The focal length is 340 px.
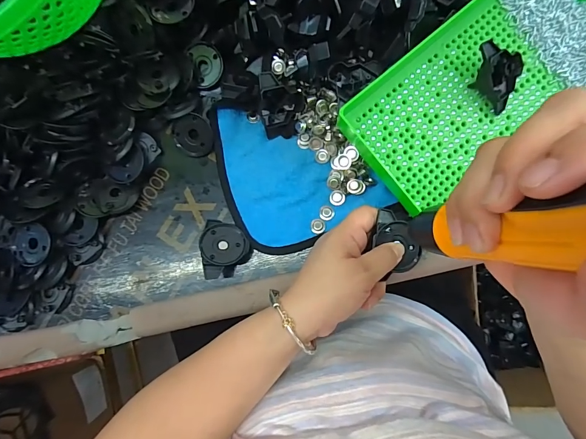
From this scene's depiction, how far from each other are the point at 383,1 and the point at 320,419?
0.355m

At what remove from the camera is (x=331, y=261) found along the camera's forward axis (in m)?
0.262

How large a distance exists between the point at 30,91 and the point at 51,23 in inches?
3.46

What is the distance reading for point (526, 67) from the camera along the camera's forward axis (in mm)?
309

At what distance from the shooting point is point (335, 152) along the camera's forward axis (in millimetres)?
336

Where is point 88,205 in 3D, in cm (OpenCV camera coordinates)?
(-20.4, -1.4, 34.4)

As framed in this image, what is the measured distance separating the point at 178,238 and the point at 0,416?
339 mm

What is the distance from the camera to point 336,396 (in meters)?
0.277

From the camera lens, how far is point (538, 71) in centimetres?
30.8

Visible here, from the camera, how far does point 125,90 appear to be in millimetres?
337

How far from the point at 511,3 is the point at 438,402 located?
348 mm

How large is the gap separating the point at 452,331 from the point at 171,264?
0.324 m

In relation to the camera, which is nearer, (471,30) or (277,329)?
(277,329)

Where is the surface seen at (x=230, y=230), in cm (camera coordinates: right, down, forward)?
(-6.0, 1.1, 33.0)

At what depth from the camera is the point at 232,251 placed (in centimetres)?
32.3

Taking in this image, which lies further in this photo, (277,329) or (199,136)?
(199,136)

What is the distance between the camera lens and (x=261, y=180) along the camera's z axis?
34.2 cm

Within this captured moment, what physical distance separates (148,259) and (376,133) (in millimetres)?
254

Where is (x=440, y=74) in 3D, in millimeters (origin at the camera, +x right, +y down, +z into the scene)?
(132, -130, 309)

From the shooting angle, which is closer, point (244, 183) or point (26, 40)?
point (26, 40)

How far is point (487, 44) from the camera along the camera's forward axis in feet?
0.924
